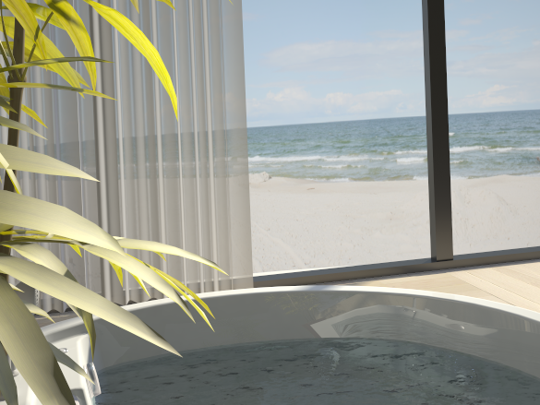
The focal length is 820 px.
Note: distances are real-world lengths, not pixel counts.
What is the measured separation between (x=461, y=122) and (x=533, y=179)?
158cm

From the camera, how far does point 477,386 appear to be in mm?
2084

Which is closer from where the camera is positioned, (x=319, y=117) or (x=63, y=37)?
(x=63, y=37)

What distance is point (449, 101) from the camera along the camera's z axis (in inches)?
540

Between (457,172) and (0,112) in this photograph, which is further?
(457,172)

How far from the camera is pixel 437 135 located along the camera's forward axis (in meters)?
3.33

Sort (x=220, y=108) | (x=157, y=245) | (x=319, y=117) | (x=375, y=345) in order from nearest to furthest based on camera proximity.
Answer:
(x=157, y=245), (x=375, y=345), (x=220, y=108), (x=319, y=117)

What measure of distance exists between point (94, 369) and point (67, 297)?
1.85 metres

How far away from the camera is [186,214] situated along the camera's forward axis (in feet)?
9.99

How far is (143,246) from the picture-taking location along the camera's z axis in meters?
0.55

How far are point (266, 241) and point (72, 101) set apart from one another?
11.1 metres

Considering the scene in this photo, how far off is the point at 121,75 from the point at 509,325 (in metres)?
1.59

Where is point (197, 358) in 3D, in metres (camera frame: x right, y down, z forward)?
(-0.21, 0.44, 2.41)

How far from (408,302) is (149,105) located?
118 cm

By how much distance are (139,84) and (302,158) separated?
35.7 feet

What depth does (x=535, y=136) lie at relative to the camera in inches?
540

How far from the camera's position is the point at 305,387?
7.02ft

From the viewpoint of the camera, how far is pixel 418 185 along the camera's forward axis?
13.9m

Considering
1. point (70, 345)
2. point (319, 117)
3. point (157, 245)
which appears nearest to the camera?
point (157, 245)

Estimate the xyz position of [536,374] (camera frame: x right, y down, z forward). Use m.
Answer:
(0.68, 0.44, 2.12)

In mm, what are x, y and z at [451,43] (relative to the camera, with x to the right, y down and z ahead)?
(3096, -2688, 13583)

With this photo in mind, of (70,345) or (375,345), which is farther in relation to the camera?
(375,345)

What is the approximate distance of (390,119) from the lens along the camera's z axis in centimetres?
1377
